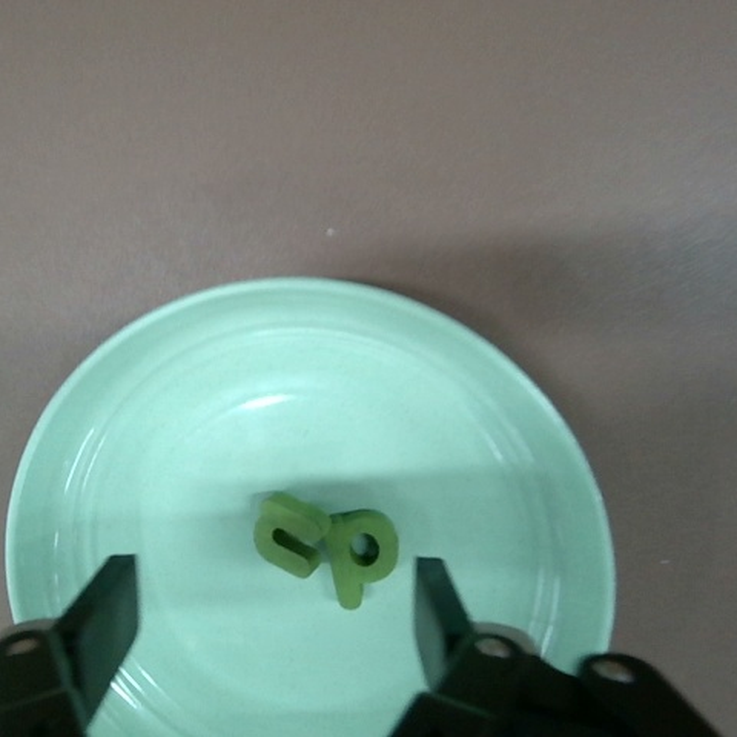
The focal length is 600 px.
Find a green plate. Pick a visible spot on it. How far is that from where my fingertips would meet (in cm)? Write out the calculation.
Where the fingertips would meet: at (274, 600), depth ≈ 16.4 cm
Green plate: at (340, 395), depth ≈ 20.5 cm
Ahead = object depth - fingertip depth = 20.5 - 16.4 = 4.1 cm
Right of the fingertips ≈ 2.0 cm
Down from the fingertips ≈ -5.5 cm
Distance = √(ahead² + right² + down²) = √(4.1² + 2.0² + (-5.5)²) = 7.1 cm
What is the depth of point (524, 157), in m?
0.19
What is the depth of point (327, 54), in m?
0.20
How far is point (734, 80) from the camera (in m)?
0.18
